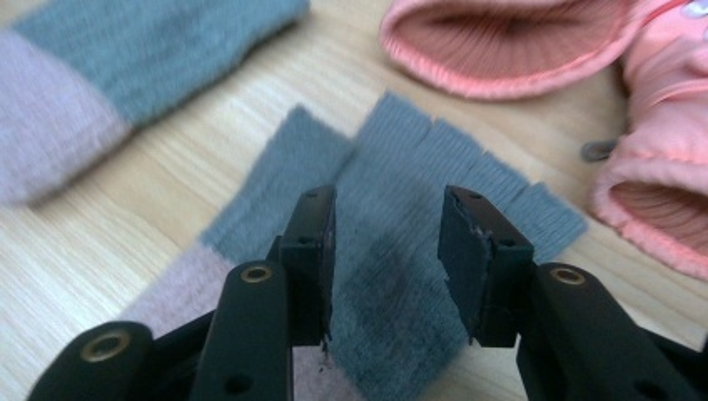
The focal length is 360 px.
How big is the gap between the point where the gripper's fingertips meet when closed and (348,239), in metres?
0.028

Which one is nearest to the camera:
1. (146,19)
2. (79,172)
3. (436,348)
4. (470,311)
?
(470,311)

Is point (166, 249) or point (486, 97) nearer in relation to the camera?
point (166, 249)

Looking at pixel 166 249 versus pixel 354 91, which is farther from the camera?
pixel 354 91

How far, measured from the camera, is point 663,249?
0.139 m

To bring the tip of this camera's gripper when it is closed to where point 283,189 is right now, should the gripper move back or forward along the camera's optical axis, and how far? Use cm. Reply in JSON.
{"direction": "forward", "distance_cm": 3.6}

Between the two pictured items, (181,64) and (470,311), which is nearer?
(470,311)

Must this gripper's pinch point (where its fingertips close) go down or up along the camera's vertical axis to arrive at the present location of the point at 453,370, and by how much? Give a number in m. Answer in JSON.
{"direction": "down", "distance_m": 0.052}

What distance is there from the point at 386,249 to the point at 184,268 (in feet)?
0.250

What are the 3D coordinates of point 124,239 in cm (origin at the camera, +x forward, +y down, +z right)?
(13.8, 1.5, -8.8)

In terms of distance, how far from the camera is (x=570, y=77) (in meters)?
0.150

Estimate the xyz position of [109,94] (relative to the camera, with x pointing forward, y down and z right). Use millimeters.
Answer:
(147, -43, -99)

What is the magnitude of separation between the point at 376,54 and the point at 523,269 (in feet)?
0.468

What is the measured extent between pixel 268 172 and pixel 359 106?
0.053 meters

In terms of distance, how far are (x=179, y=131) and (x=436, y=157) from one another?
0.368ft

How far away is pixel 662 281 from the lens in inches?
5.52

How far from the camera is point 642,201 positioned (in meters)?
0.135

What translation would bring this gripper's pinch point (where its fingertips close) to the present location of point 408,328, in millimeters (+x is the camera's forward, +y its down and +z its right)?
(16, 39, 11)

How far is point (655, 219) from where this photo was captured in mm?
138

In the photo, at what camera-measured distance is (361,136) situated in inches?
6.27

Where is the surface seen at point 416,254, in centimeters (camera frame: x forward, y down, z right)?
(13.9, 2.1, 2.4)

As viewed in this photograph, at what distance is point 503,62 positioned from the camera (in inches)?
6.12

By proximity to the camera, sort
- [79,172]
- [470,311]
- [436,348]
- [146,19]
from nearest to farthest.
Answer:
[470,311] < [436,348] < [79,172] < [146,19]

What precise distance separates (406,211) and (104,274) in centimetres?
11.5

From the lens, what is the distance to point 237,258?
0.450ft

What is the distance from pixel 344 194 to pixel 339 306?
42 mm

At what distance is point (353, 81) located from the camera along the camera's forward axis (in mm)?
174
